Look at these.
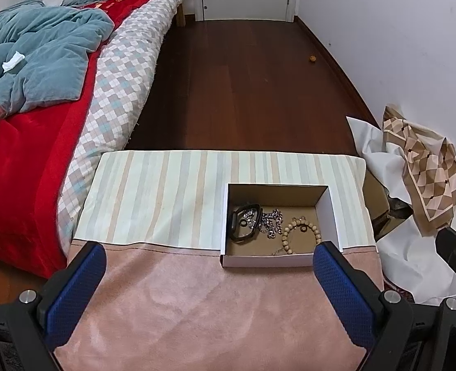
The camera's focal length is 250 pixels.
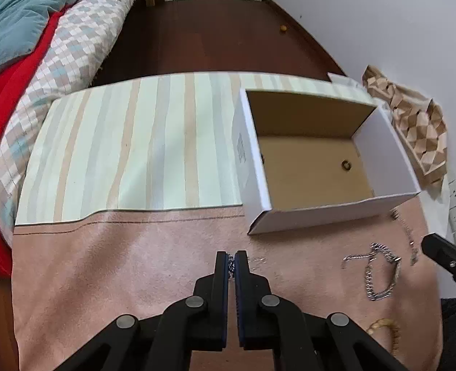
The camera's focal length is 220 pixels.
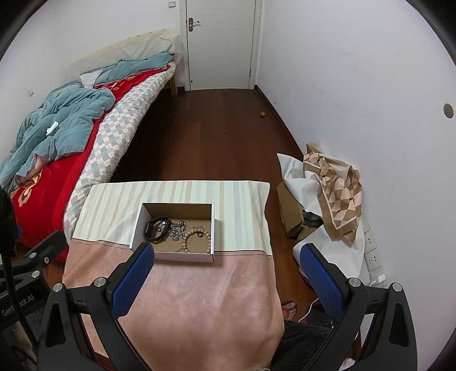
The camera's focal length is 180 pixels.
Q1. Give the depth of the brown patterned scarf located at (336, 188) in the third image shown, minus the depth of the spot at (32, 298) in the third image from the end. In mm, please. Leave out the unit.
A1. 626

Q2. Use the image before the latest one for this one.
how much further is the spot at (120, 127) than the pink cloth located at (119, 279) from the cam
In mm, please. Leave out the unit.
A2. 75

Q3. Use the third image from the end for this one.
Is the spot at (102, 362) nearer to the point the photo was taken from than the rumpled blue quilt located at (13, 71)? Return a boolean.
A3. True

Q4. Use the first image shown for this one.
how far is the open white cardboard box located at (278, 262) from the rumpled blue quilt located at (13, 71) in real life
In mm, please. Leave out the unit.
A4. 912

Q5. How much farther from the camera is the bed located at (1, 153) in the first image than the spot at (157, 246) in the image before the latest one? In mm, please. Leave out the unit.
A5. 249

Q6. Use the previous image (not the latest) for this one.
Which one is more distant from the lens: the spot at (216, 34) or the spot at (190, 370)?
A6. spot at (216, 34)

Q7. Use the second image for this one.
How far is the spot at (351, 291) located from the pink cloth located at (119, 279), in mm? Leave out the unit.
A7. 236

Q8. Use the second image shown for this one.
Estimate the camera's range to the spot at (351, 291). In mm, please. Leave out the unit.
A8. 191

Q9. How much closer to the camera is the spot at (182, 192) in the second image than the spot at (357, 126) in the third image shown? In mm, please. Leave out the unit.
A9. 376

